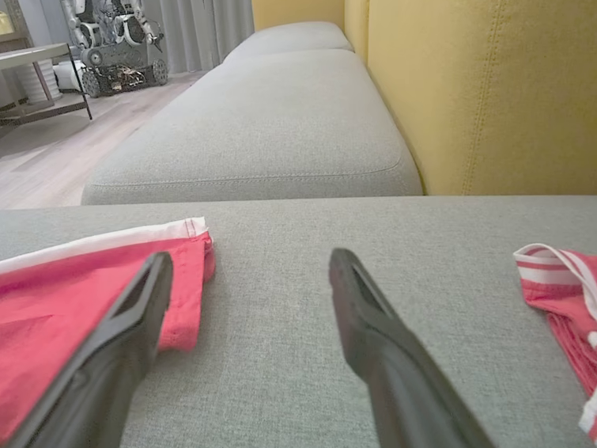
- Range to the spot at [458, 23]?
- I'd say 49 centimetres.
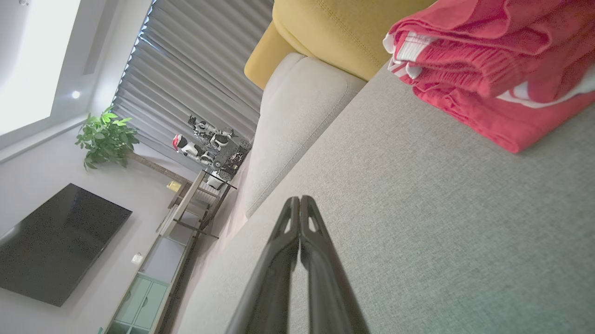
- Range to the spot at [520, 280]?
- I'd say 12 centimetres.
